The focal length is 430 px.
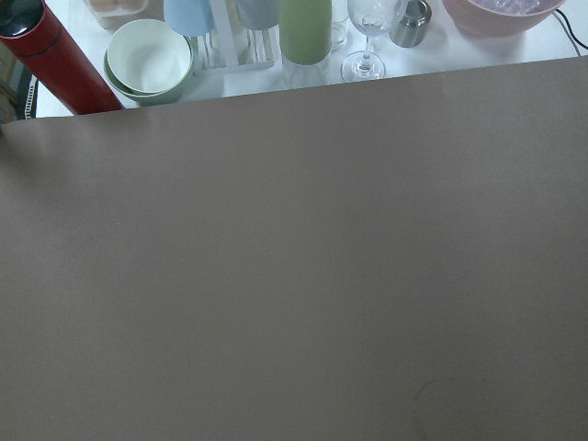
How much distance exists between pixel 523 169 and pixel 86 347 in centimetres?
53.8

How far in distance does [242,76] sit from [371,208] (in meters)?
0.316

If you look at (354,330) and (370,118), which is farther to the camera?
(370,118)

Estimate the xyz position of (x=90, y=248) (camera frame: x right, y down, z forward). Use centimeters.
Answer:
(-23.6, 3.0, 49.5)

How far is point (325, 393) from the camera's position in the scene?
0.442 metres

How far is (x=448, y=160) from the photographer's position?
516mm

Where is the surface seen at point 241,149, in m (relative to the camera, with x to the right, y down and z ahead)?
(-0.066, -0.091, 0.528)

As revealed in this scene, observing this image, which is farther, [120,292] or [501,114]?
[501,114]

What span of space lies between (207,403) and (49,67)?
1.351 feet

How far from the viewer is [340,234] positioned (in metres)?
0.492

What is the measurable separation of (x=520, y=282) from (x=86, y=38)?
27.76 inches

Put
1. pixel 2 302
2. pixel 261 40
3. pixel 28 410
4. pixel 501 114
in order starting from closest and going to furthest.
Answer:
pixel 28 410, pixel 2 302, pixel 501 114, pixel 261 40

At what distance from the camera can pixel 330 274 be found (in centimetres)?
47.9

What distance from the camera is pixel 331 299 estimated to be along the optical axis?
1.543 ft

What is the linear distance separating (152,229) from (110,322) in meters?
0.112

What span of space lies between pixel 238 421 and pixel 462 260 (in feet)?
0.973

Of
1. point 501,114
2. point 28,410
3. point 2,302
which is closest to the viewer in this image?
point 28,410

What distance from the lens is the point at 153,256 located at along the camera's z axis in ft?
1.607

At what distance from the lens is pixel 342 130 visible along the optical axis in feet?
1.746

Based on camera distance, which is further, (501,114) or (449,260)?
(501,114)

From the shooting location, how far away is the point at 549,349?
0.449 m

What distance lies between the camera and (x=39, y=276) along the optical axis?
0.487 m

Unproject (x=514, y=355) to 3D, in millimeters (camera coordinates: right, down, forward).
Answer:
(231, 139, 448)
